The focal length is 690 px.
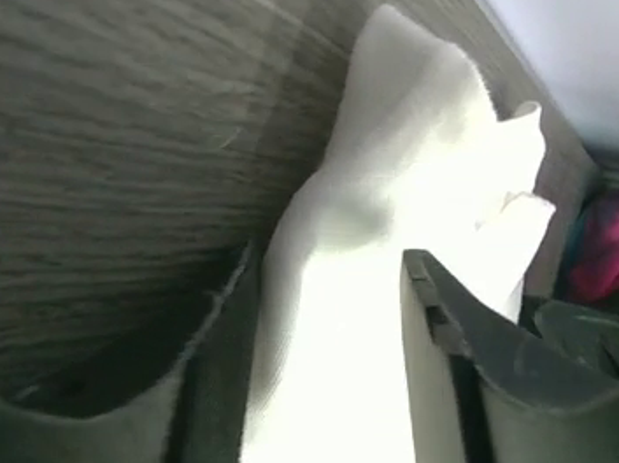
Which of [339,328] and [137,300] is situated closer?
[137,300]

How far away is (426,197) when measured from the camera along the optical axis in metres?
0.175

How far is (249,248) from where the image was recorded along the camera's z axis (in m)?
0.141

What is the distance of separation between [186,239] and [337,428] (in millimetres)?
74

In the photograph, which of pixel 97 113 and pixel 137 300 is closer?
pixel 97 113

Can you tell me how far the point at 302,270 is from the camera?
0.145 m

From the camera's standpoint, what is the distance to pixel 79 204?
10.8cm

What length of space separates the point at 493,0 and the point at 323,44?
113mm

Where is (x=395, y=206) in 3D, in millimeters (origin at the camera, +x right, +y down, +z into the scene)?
(20, -6, 162)

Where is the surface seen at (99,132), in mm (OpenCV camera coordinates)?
(-32, -15, 107)

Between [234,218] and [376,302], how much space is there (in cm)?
4.9

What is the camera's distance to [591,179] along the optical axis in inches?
21.22

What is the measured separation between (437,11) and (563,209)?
0.308m

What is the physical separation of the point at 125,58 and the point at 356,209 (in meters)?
0.064

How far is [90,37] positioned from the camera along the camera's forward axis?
0.329 ft

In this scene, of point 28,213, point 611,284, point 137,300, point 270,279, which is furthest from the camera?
point 611,284

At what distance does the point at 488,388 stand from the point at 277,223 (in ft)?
0.299

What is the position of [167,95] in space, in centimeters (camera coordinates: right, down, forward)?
(-2.4, -2.3, 11.7)

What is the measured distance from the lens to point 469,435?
0.248 feet

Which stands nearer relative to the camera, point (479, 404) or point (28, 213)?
point (479, 404)

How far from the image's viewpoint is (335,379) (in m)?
0.169

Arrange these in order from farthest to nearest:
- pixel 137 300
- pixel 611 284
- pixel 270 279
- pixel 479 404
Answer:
pixel 611 284, pixel 270 279, pixel 137 300, pixel 479 404

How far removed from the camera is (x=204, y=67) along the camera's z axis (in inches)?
4.82
